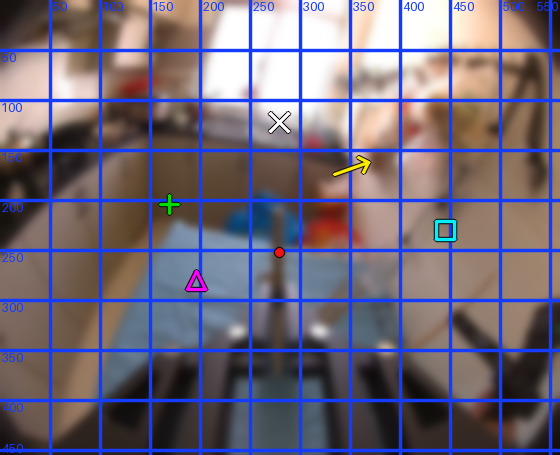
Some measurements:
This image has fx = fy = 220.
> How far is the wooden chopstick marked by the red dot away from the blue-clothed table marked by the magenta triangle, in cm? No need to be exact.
42
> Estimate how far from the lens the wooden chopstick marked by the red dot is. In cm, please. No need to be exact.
12
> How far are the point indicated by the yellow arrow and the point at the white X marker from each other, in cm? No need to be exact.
107
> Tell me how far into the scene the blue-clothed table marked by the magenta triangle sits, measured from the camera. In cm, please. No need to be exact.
48
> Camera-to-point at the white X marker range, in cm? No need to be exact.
173
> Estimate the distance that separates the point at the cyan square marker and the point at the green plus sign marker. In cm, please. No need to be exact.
176
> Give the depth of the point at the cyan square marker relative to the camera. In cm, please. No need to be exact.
54
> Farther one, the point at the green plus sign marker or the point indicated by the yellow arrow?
point at the green plus sign marker
